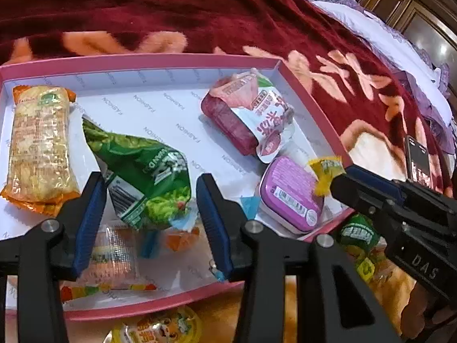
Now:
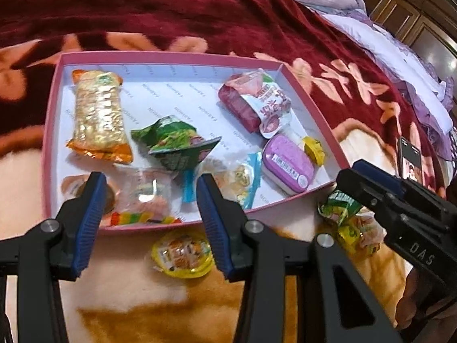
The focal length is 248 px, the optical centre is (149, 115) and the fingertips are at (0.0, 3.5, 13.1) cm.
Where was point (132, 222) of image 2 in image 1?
[89, 294]
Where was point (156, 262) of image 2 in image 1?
out of view
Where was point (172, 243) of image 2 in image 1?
[139, 323]
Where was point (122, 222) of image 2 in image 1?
[76, 295]
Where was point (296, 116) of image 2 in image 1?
[299, 126]
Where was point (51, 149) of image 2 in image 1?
out of view
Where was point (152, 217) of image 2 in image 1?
[114, 287]
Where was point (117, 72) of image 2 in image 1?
[69, 85]
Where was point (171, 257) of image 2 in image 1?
[138, 341]
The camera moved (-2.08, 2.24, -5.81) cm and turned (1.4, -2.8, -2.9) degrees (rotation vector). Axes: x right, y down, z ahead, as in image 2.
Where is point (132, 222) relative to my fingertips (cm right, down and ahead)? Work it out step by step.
Match in image 1: (89, 294)
Lens distortion: too large to triangulate
Depth ~ 15.4 cm
Right of the camera ~ -1.1 cm
Down from the camera ~ 7.1 cm
From the fingertips = (right, down, depth) - fingertips = (-1.1, 7.1, 15.4) - (0.0, 3.5, 13.1) = (-1.1, 3.6, 2.3) cm
If I closed now, would that point be between the fingertips? no
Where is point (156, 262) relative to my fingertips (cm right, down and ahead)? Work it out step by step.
Match in image 1: out of view, so can't triangulate
Depth ~ 13.5 cm
Right of the camera ~ 0.4 cm
Down from the camera ~ 9.2 cm
From the fingertips = (right, down, depth) - fingertips = (0.4, 9.2, 13.5) - (0.0, 3.5, 13.1) = (0.4, 5.7, 0.4) cm
If I closed now, would that point be between the fingertips? no
